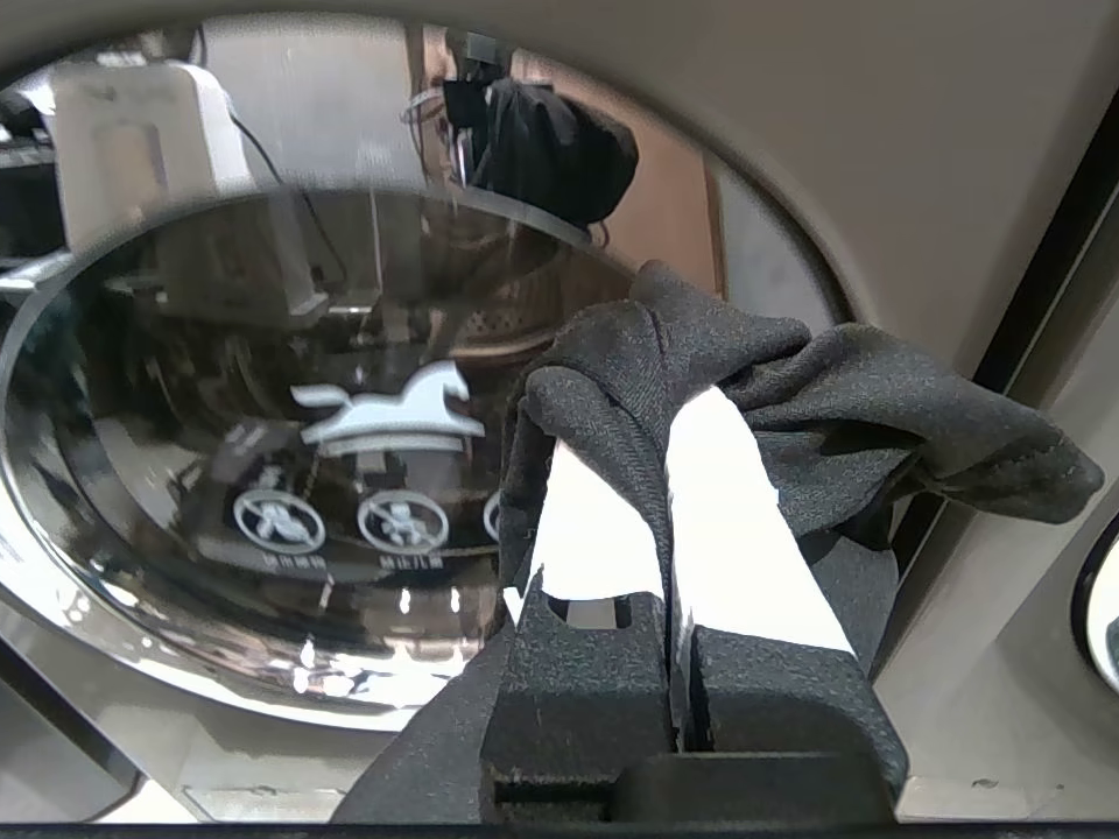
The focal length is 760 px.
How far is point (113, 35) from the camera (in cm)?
25.5
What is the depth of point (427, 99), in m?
0.280
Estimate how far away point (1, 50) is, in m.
0.254
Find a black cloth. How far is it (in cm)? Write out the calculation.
Location: (556, 161)
Endpoints: (485, 127), (630, 184)
Size in the image = sqrt((630 - 485)^2 + (184 - 127)^2) = 156 px
True size: about 6.1 cm
Distance from the camera = focal length * true size / size in the image = 760 * 6.1 / 156 = 29.7 cm
